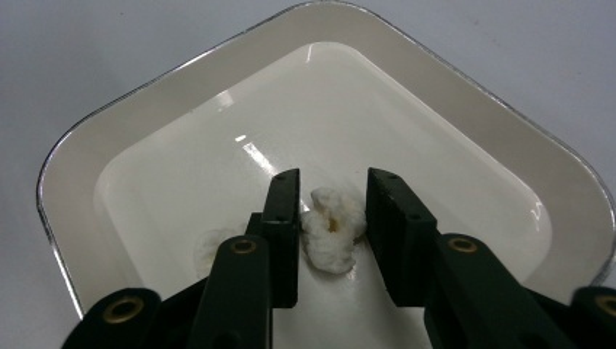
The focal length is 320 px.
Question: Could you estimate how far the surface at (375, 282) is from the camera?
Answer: The z-distance from the camera to the surface at (375, 282) is 4 inches.

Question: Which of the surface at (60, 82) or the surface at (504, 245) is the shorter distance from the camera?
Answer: Out of the surface at (60, 82) and the surface at (504, 245), closest to the camera is the surface at (504, 245).

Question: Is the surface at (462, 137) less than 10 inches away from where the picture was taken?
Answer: yep

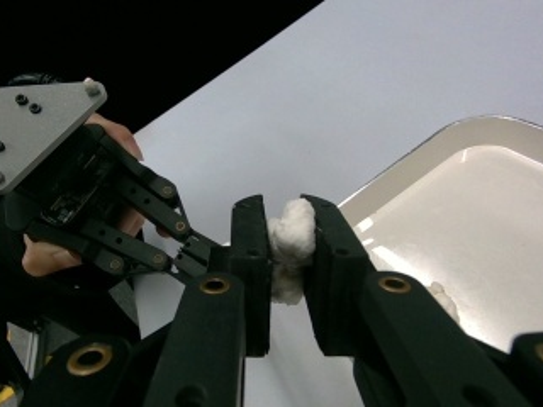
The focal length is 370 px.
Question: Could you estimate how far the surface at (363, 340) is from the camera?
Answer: The z-distance from the camera to the surface at (363, 340) is 3 inches.

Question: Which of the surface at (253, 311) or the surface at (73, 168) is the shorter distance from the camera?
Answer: Out of the surface at (253, 311) and the surface at (73, 168), closest to the camera is the surface at (253, 311).

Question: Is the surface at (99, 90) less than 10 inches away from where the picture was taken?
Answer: yep

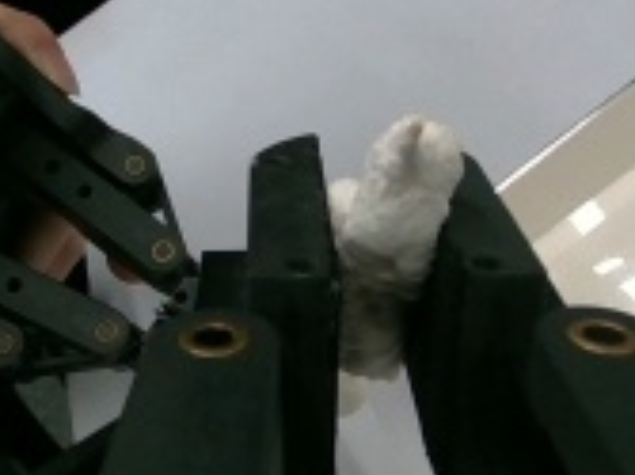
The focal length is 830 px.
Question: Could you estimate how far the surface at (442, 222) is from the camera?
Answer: The z-distance from the camera to the surface at (442, 222) is 4 inches.

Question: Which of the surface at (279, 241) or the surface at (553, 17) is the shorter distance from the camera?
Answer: Out of the surface at (279, 241) and the surface at (553, 17), closest to the camera is the surface at (279, 241).

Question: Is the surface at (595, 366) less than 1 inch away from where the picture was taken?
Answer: nope

